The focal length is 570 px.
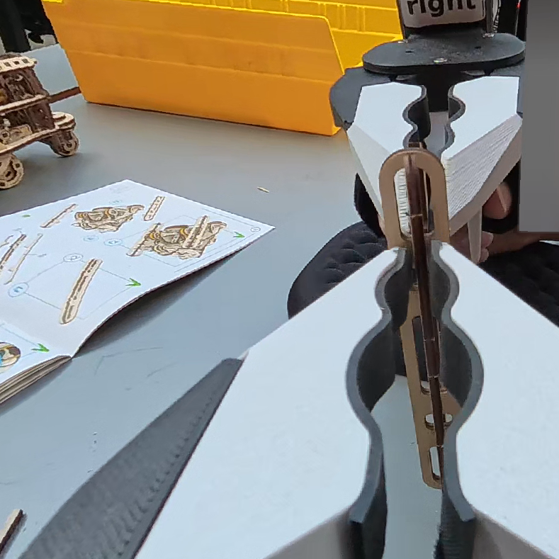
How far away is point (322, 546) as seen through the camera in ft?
0.223

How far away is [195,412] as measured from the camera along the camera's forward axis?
3.55 inches

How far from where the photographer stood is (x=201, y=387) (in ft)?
0.311

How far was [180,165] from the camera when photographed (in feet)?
1.628

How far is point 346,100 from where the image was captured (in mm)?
226

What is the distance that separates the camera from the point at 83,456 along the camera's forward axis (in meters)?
0.253
